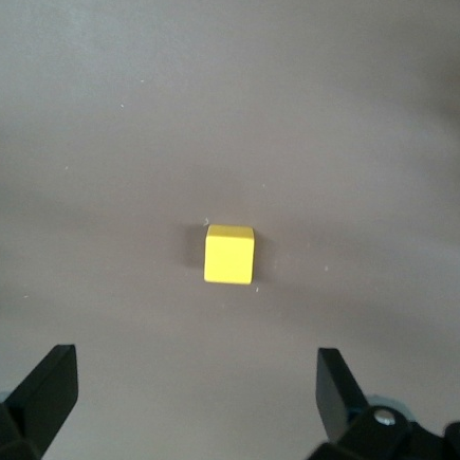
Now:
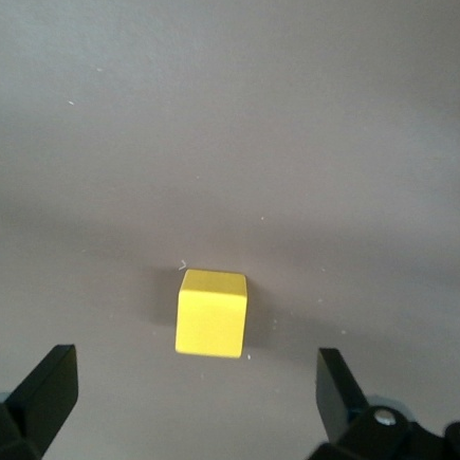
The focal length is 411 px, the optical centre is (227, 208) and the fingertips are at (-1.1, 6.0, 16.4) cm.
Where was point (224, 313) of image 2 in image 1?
[238, 251]
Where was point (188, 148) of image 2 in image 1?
[208, 136]
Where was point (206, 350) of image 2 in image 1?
[225, 279]
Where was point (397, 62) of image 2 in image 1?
[357, 67]
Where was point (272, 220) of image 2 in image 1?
[271, 187]
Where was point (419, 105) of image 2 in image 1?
[375, 98]
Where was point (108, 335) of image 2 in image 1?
[151, 277]
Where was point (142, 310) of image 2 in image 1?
[177, 256]
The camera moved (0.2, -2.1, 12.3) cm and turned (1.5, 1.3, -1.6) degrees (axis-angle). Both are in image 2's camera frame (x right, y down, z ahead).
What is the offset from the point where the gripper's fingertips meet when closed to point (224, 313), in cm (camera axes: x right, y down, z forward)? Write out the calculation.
Match in image 1: (238, 251)
Lens distortion: small
With the camera's turn undone = (238, 251) rotated by (-1.5, -1.3, 1.6) degrees = (227, 262)
Shift in y = 262 - 313 = -51 px
Pixels from centre = 262 - 208 = 54 px
Depth = (focal length * move down - pixels from centre * move ahead) / shift = (411 * (-2.1) - 54 * 12.3) / (-51) = (-863.1 - 664.2) / (-51) = -1527.3 / (-51) = 29.9 cm
Right of the camera = (x - centre x) * depth / focal length = (224 - 227) * 29.9 / 411 = -0.2 cm
Down from the camera = (y - centre y) * depth / focal length = (313 - 208) * 29.9 / 411 = 7.6 cm
Offset = (right, down, depth) - fingertips = (-0.2, 7.6, 29.9) - (-1.1, 6.0, 16.4) = (0.9, 1.6, 13.5) cm
Would closing now pinch that exact spot? no
